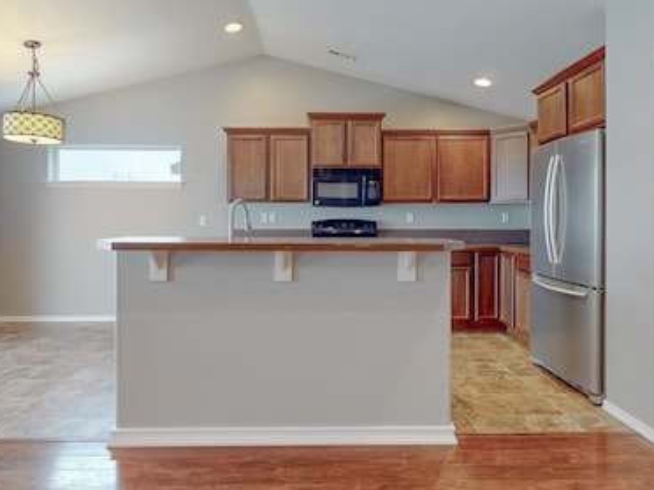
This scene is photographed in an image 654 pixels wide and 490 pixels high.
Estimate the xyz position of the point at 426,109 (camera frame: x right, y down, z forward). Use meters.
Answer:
(1.16, -1.59, 5.60)

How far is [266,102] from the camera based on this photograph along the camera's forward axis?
18.3 ft

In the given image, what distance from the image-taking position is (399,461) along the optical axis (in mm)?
2426

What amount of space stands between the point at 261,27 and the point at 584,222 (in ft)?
11.4

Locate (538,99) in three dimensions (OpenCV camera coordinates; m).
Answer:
(1.71, -1.18, 3.85)

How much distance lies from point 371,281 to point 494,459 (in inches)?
41.3

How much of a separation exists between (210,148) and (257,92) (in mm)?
858

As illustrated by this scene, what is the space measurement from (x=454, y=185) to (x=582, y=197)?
7.70 ft

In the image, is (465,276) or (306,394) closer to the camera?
(306,394)

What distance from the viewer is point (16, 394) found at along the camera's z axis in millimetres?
3331

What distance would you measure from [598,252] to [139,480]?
281cm

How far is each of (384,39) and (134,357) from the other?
330 cm

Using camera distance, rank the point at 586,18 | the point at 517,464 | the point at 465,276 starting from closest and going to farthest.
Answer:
the point at 517,464, the point at 586,18, the point at 465,276

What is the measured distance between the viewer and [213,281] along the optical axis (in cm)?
255

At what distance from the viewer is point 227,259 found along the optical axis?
100.0 inches

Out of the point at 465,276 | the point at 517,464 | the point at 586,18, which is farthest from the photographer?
the point at 465,276

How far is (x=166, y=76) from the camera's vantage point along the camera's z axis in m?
5.48

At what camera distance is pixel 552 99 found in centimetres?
361

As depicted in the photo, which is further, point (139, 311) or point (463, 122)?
point (463, 122)

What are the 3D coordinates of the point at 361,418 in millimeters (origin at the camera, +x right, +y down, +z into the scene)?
(179, 902, 2596)

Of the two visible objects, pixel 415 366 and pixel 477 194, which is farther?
pixel 477 194

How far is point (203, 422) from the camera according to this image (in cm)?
258

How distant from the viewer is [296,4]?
12.9 feet
